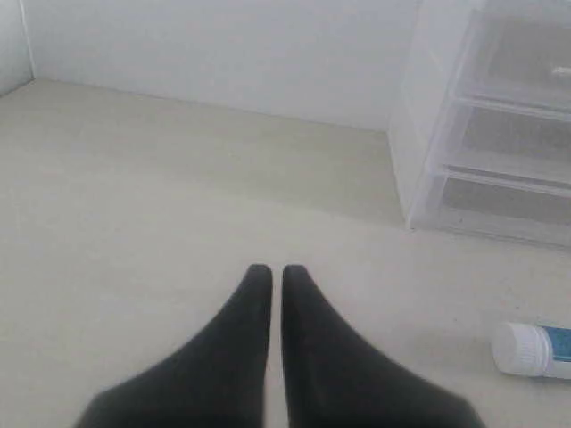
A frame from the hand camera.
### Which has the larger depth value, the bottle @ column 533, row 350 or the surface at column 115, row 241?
the surface at column 115, row 241

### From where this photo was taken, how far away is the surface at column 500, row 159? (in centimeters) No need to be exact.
42 cm

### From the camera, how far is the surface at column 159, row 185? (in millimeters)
482 mm

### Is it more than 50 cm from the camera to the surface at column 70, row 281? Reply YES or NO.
NO

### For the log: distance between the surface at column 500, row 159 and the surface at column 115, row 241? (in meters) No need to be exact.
0.36 m

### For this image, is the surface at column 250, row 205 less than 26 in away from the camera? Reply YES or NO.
YES

